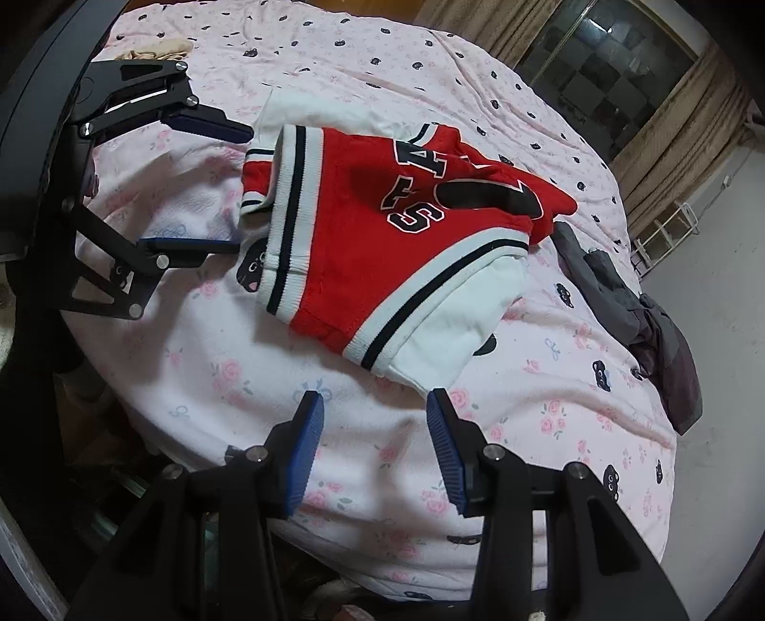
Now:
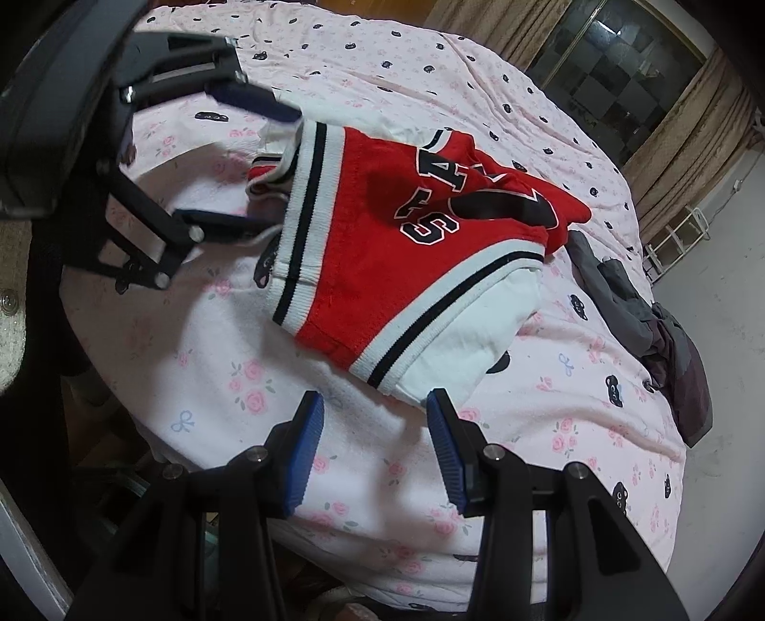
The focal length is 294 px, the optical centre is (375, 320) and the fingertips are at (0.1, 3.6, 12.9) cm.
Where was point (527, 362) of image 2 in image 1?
[513, 345]
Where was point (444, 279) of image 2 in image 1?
[431, 264]
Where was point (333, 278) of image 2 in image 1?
[322, 266]
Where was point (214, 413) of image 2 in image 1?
[209, 406]
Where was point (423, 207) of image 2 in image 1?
[407, 196]
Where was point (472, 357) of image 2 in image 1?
[460, 339]
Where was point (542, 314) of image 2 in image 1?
[527, 299]
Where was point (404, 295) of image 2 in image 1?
[393, 280]
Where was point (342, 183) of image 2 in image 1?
[324, 178]
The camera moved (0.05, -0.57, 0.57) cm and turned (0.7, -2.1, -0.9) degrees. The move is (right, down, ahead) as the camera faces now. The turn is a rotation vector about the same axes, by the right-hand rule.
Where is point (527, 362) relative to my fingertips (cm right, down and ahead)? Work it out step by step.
Match in image 1: (513, 345)
Lens distortion: too large to triangulate
Depth by eye ≈ 16.9 cm
Right of the camera ≈ 9.7 cm
Down from the camera ≈ 2.7 cm
From the fingertips = (right, down, depth) - fingertips = (9.7, 2.7, 16.9) - (0.1, 3.6, 12.9) = (9.6, -0.9, 4.0) cm
Would the fingertips close on that exact spot? no
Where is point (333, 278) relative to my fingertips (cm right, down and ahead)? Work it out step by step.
Match in image 1: (322, 266)
Lens distortion: small
With the camera's turn undone = (322, 266) rotated by (-0.7, 2.1, 0.9) degrees = (334, 269)
Shift in y = 269 - 278 = -9 px, too small to triangulate
Depth by eye ≈ 12.3 cm
Right of the camera = (x - centre x) * depth / focal length = (333 - 375) * 12.3 / 294 = -1.8 cm
Down from the camera = (y - centre y) * depth / focal length = (278 - 320) * 12.3 / 294 = -1.8 cm
From the fingertips = (right, down, depth) - fingertips = (-1.8, -1.8, 12.3) - (0.1, 3.6, 12.9) = (-1.9, -5.4, -0.6) cm
Would the fingertips close on that exact spot? no
